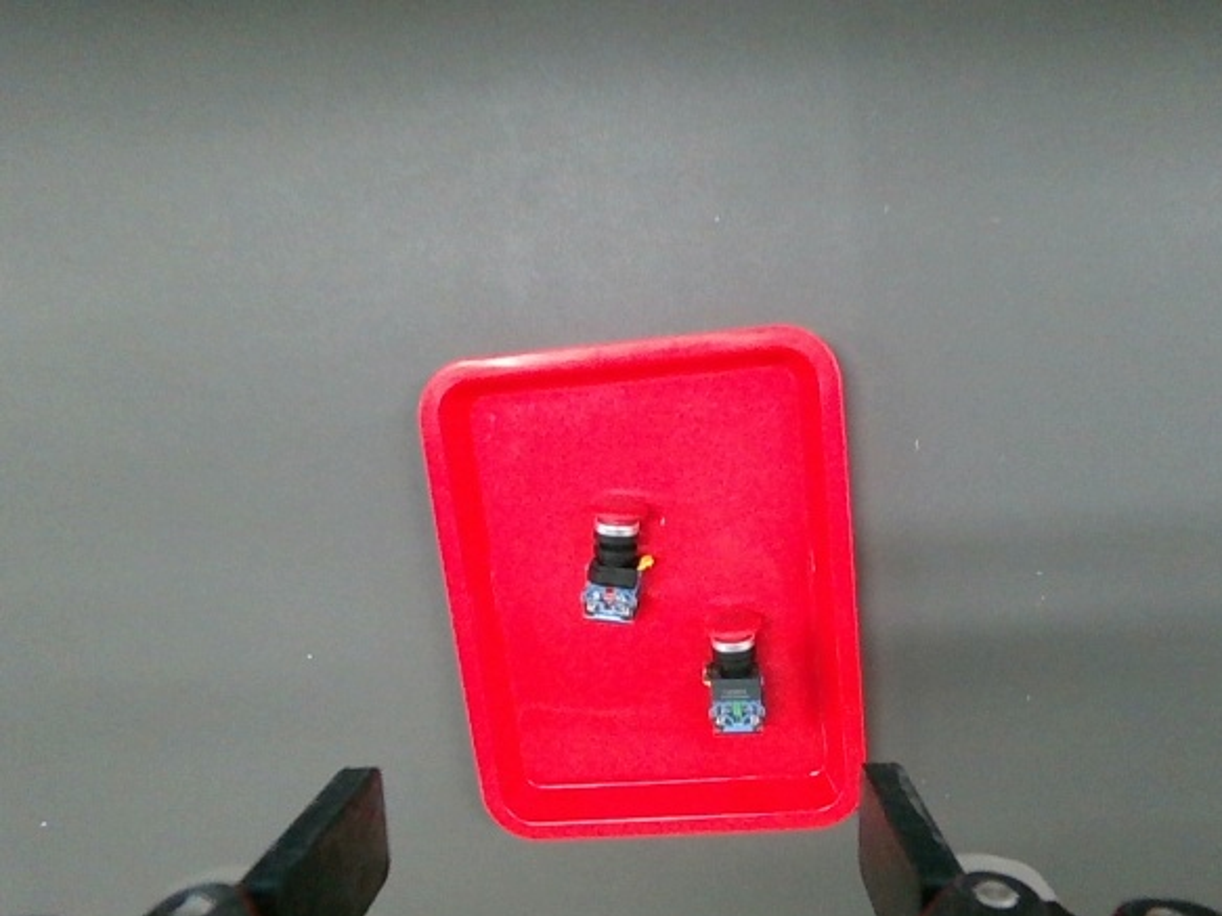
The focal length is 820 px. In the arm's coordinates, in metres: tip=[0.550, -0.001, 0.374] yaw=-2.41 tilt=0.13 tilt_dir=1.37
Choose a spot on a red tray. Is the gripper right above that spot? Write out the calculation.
Red tray: pixel (472, 629)
Going straight down, the gripper lands at: (721, 512)
Offset right in the picture ≈ -0.166 m
Offset up in the picture ≈ -0.078 m
Picture right, in the arm's axes = (cos(yaw), sin(yaw)) = (cos(-2.41), sin(-2.41)) = (-0.744, -0.668)
Picture up, in the arm's axes = (-sin(yaw), cos(yaw)) = (0.668, -0.744)
Move = offset right * picture right + offset up * picture up = -0.166 * (-0.744, -0.668) + (-0.078) * (0.668, -0.744) = (0.071, 0.169) m
Target = tip + move = (0.550, -0.001) + (0.071, 0.169) = (0.621, 0.168) m
Length of the move = sqrt(0.071^2 + 0.169^2) = 0.183 m
Lined up (within 0.02 m)? 0.183 >= 0.02, so no
